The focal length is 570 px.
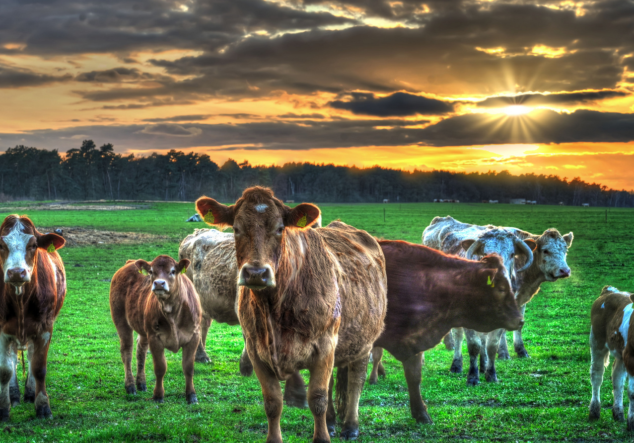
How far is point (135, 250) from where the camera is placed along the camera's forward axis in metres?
32.6

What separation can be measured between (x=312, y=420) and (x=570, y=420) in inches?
151

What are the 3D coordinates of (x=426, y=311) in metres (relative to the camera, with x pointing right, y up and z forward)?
(1.61, -1.32, 8.28)

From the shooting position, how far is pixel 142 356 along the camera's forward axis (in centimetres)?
1028

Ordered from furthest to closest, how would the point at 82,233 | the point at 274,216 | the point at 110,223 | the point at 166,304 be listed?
1. the point at 110,223
2. the point at 82,233
3. the point at 166,304
4. the point at 274,216

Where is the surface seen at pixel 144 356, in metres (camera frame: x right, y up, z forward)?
(-3.09, -2.42, 10.37)

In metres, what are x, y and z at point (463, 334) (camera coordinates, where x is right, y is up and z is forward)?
(3.66, -2.82, 14.05)

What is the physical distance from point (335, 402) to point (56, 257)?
5909 millimetres

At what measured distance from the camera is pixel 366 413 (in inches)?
337

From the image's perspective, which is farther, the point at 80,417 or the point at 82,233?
the point at 82,233

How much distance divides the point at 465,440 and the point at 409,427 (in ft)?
2.67

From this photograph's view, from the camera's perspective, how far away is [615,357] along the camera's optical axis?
8417 mm

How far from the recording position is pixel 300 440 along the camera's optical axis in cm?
741

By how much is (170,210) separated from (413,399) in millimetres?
72756

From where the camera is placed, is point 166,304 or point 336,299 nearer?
point 336,299

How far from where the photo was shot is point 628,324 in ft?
26.4

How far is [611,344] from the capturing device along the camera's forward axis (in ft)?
27.5

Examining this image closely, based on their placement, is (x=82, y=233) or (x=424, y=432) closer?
(x=424, y=432)

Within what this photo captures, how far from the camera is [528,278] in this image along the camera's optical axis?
1218cm

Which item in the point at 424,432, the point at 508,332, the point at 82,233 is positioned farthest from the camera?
the point at 82,233

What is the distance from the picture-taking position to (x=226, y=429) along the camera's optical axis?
798 cm

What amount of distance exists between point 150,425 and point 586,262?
2771 centimetres

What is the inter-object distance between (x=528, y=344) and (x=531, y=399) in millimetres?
4848
